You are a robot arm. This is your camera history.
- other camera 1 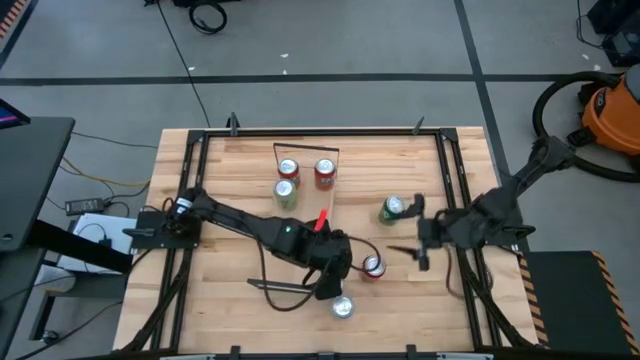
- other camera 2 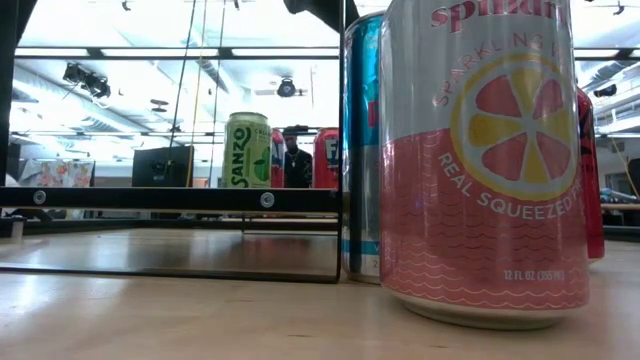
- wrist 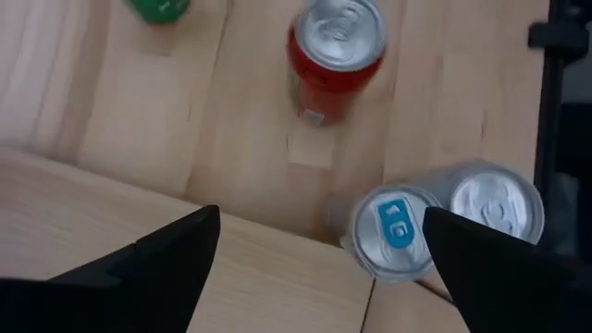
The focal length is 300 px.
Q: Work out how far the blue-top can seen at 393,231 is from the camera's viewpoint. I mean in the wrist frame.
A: Measured from the camera, the blue-top can seen at 393,231 is 0.157 m away.
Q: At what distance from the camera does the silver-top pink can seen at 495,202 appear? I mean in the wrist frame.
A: The distance from the camera to the silver-top pink can seen at 495,202 is 0.174 m.
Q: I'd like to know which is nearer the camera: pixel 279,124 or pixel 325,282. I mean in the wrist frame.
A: Between pixel 325,282 and pixel 279,124, the nearer to the camera turns out to be pixel 325,282.
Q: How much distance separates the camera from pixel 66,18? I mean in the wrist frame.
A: Measured from the camera, pixel 66,18 is 0.304 m away.
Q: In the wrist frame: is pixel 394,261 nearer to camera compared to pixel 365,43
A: Yes.
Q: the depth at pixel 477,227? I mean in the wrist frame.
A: In camera coordinates, pixel 477,227 has a depth of 0.086 m.
